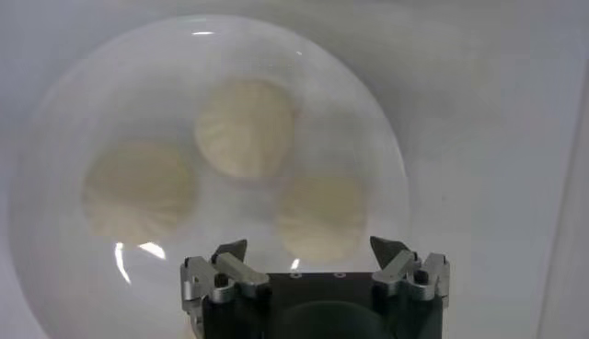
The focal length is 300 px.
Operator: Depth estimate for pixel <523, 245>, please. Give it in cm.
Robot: 32.7cm
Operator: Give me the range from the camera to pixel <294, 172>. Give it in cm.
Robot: 27.2cm
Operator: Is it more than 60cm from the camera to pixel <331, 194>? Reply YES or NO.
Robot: NO
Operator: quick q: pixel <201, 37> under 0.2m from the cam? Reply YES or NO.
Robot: NO
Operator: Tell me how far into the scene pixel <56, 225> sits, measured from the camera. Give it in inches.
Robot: 9.3in
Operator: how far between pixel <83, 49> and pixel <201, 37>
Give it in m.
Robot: 0.096m
